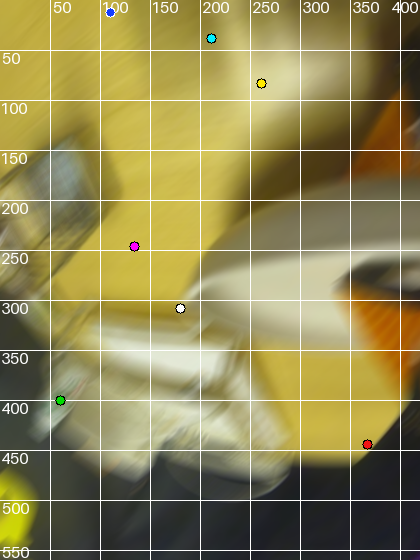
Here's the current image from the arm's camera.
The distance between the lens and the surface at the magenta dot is 24 centimetres.
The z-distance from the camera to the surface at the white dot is 28 centimetres.
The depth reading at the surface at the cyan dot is 11 centimetres.
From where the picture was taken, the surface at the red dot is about 47 centimetres away.
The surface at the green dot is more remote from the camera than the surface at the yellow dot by 31 centimetres.
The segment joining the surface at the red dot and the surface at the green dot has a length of 66 centimetres.
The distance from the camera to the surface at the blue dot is 11 centimetres.
